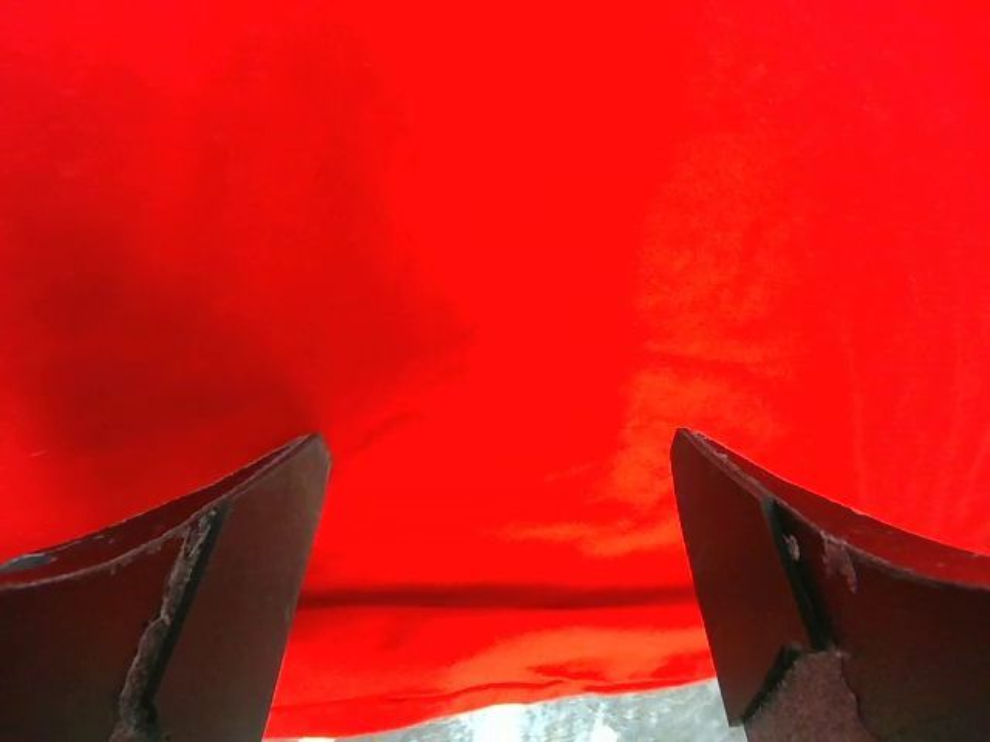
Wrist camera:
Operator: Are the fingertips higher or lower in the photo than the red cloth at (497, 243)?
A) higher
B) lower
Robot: B
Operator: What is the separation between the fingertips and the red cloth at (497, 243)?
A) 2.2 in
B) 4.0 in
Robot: A
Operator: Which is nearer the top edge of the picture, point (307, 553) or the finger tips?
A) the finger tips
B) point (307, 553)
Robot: A
